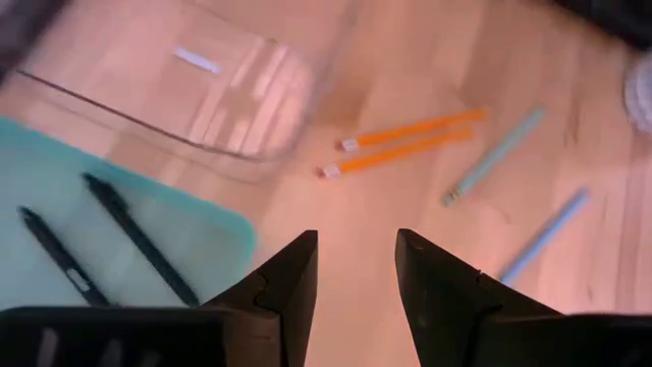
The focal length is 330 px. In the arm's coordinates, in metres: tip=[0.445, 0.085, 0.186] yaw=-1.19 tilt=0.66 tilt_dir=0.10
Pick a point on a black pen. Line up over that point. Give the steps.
Black pen: pixel (35, 223)
Going straight down, the gripper lands at: (296, 268)
Gap right in the picture ≈ -0.199 m
Gap up in the picture ≈ 0.030 m
Picture right, in the arm's axes = (cos(yaw), sin(yaw)) = (cos(-1.19), sin(-1.19)) = (0.372, -0.928)
Picture up, in the arm's axes = (-sin(yaw), cos(yaw)) = (0.928, 0.372)
Move = gap right * picture right + gap up * picture up = -0.199 * (0.372, -0.928) + 0.030 * (0.928, 0.372) = (-0.046, 0.196) m
Target = tip + move = (0.445, 0.085) + (-0.046, 0.196) = (0.399, 0.281) m
Length of the move = sqrt((-0.046)^2 + 0.196^2) = 0.201 m
Lined up to begin with (within 0.02 m)? 0.201 >= 0.02, so no
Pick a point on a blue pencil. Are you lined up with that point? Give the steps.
Blue pencil: pixel (524, 127)
Going straight down, the gripper lands at: (296, 268)
Gap right in the picture ≈ 0.256 m
Gap up in the picture ≈ 0.157 m
Picture right, in the arm's axes = (cos(yaw), sin(yaw)) = (cos(-1.19), sin(-1.19)) = (0.372, -0.928)
Picture up, in the arm's axes = (-sin(yaw), cos(yaw)) = (0.928, 0.372)
Move = gap right * picture right + gap up * picture up = 0.256 * (0.372, -0.928) + 0.157 * (0.928, 0.372) = (0.241, -0.179) m
Target = tip + move = (0.445, 0.085) + (0.241, -0.179) = (0.686, -0.094) m
Length of the move = sqrt(0.241^2 + (-0.179)^2) = 0.300 m
Lined up (within 0.02 m)? 0.300 >= 0.02, so no
